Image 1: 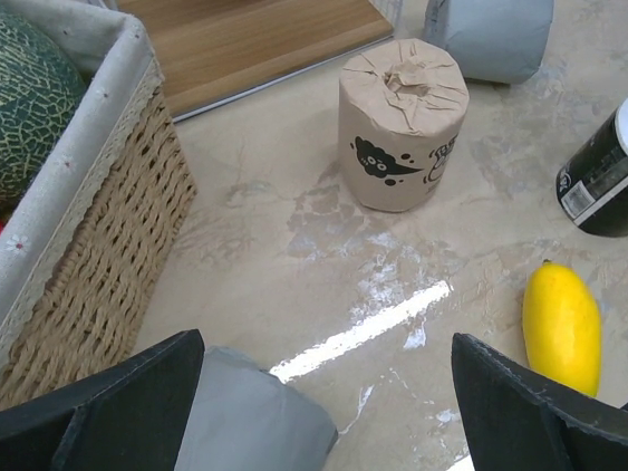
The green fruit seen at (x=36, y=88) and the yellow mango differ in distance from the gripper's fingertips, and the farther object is the yellow mango.
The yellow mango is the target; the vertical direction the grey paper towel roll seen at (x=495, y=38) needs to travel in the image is down.
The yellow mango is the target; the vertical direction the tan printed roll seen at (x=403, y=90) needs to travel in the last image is down.
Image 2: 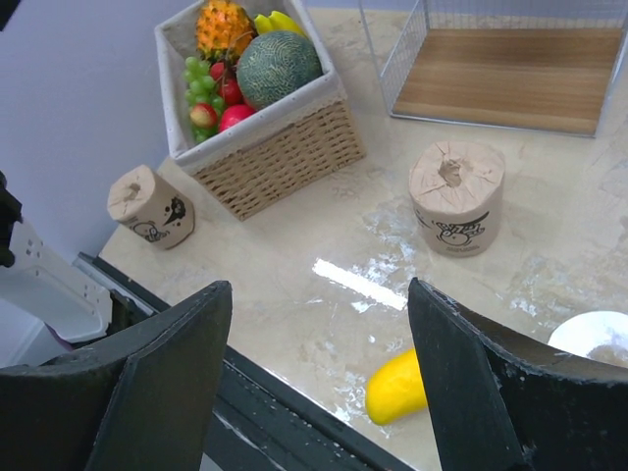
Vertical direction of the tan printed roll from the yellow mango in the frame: up
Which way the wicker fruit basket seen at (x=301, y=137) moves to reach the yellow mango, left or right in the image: right.
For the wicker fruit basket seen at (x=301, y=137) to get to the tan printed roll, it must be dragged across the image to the right.
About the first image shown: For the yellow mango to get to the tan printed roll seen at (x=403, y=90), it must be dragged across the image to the left.
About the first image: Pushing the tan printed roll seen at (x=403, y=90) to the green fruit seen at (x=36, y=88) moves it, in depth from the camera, closer
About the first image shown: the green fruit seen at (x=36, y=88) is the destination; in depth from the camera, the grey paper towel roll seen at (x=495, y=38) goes closer
